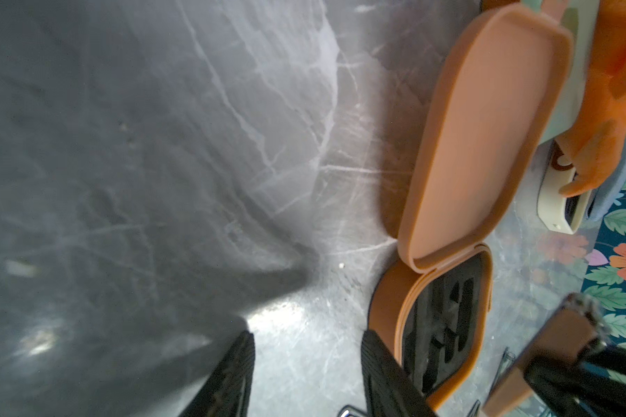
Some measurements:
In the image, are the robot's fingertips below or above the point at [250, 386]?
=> above
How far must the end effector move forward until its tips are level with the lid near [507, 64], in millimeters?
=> approximately 54 millimeters
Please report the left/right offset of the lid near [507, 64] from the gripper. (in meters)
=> right by 0.084 meters
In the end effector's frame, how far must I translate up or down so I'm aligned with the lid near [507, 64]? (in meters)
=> up by 0.095 meters
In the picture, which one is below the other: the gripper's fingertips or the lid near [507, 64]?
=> the gripper's fingertips
